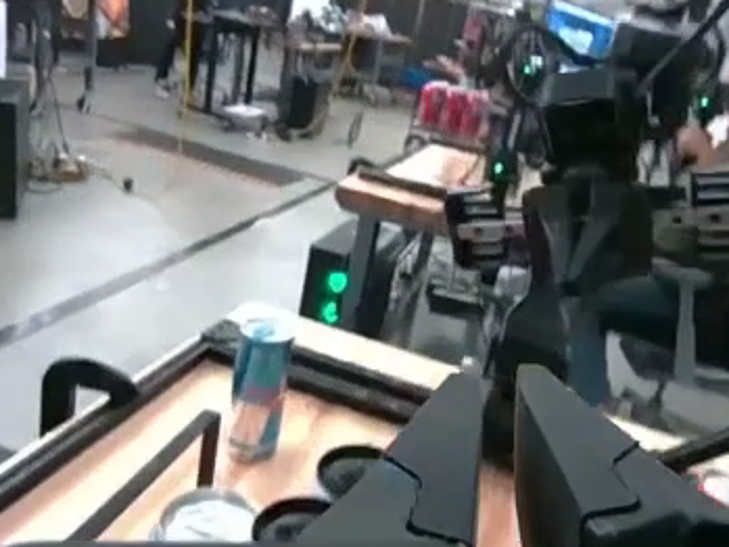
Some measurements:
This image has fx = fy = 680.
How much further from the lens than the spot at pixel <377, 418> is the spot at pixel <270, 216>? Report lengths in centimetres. 354.8 centimeters
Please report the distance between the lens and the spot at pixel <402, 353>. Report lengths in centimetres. 92.9 centimeters
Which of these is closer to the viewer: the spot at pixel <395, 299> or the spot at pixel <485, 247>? The spot at pixel <485, 247>
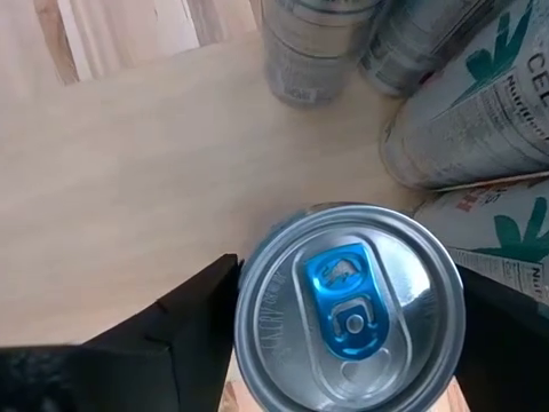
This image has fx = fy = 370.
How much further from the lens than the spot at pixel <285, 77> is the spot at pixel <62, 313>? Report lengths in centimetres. 3.8 centimeters
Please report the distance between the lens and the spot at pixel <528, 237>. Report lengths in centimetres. 9.8 centimeters
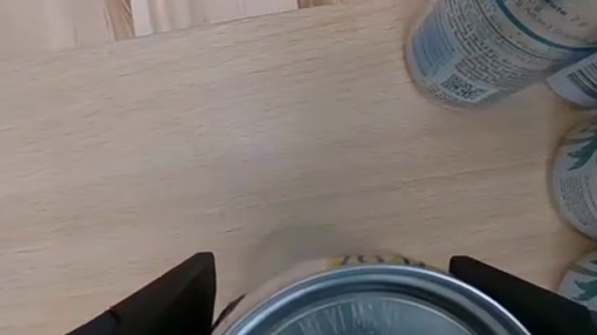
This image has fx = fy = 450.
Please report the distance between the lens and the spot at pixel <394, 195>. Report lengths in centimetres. 19.4 centimeters
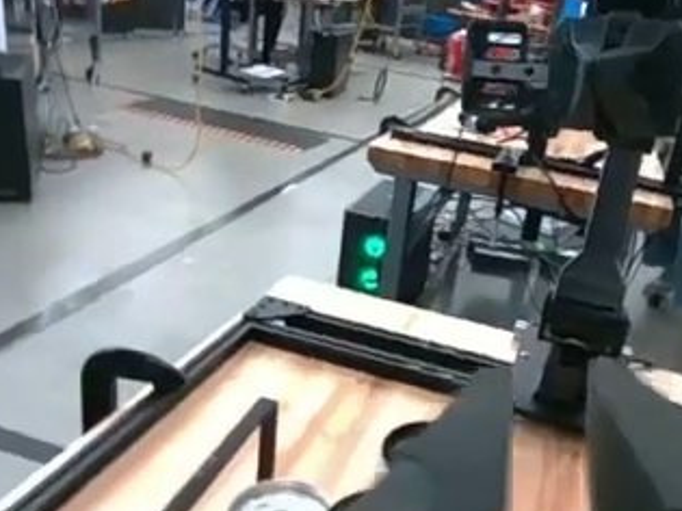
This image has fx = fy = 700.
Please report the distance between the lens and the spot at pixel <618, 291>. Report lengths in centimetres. 66.5 centimeters
